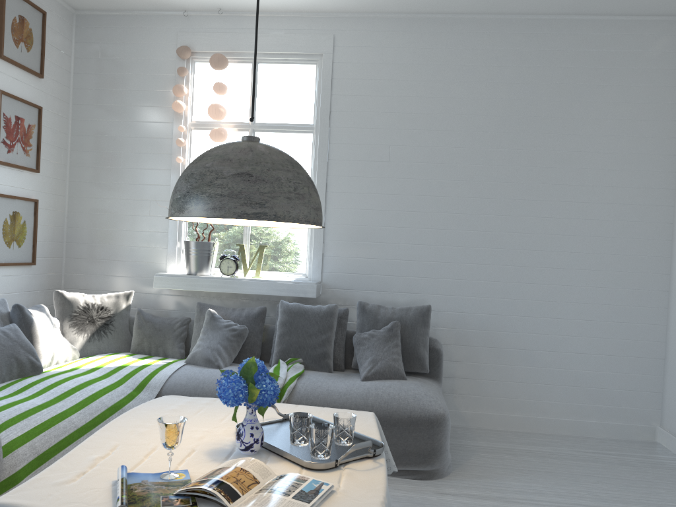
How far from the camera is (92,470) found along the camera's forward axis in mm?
1999

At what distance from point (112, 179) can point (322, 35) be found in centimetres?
240

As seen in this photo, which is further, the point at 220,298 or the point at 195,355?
the point at 220,298

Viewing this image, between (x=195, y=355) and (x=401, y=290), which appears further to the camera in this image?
(x=401, y=290)

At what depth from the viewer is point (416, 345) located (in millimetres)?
4783

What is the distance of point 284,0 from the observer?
16.9 ft

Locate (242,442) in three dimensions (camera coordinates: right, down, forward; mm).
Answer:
(-359, 672, 2204)

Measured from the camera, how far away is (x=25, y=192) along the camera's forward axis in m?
5.03

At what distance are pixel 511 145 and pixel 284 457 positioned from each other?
3916mm

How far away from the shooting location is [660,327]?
5.11 meters

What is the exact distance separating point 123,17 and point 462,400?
4784 millimetres

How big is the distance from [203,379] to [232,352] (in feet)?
1.56

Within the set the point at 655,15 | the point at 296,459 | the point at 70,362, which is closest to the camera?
the point at 296,459

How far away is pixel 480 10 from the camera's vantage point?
5.13 m

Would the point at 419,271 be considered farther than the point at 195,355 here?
Yes

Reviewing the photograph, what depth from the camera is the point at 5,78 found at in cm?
470

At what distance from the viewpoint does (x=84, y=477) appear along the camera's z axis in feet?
6.34

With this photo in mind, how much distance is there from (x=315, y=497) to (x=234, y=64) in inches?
182

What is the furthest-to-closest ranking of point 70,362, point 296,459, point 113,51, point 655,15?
point 113,51
point 655,15
point 70,362
point 296,459

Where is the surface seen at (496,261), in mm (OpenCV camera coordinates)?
(1416, -21, 5242)

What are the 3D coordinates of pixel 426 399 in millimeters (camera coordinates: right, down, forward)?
(623, 954, 4139)

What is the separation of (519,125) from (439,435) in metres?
2.85

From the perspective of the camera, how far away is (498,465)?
4.30 meters
